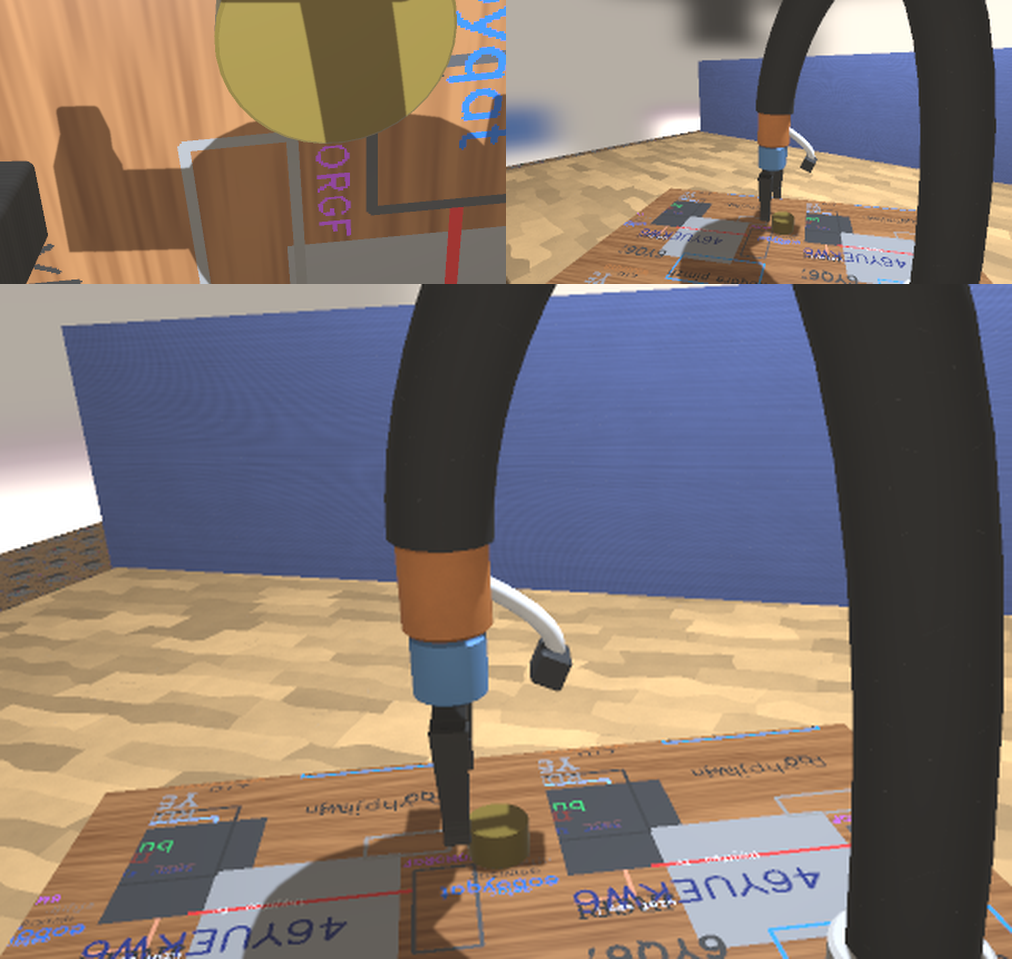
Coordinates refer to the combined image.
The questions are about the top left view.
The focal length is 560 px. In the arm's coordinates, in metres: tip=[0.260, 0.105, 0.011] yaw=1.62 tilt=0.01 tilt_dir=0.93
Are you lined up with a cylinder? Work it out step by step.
Cylinder: at (331, 21)
Spot straight below the gripper: (277, 100)
Gap right in the picture ≈ 0.007 m
Gap up in the picture ≈ 0.030 m
Picture right, in the arm's axes = (cos(yaw), sin(yaw)) = (cos(1.62), sin(1.62)) = (-0.049, 0.999)
Picture up, in the arm's axes = (-sin(yaw), cos(yaw)) = (-0.999, -0.049)
Move = gap right · picture right + gap up · picture up = 0.007 · (-0.049, 0.999) + 0.030 · (-0.999, -0.049) = (-0.030, 0.006) m
Target = tip + move = (0.260, 0.105) + (-0.030, 0.006) = (0.230, 0.111) m
Distance to move = √((-0.030)² + 0.006²) = 0.031 m
Lined up (within 0.02 m)? 0.031 ≥ 0.02, so no
